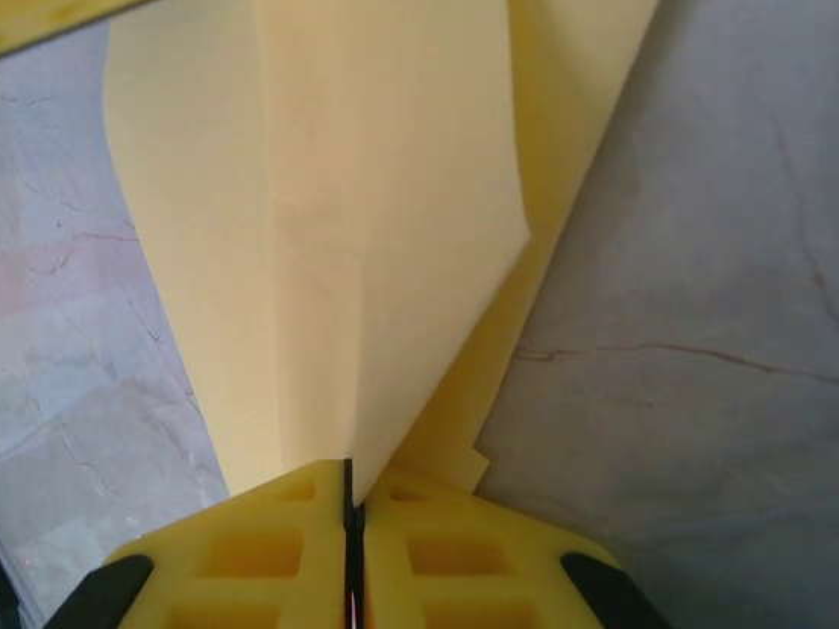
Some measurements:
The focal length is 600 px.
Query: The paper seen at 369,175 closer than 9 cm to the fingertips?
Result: Yes
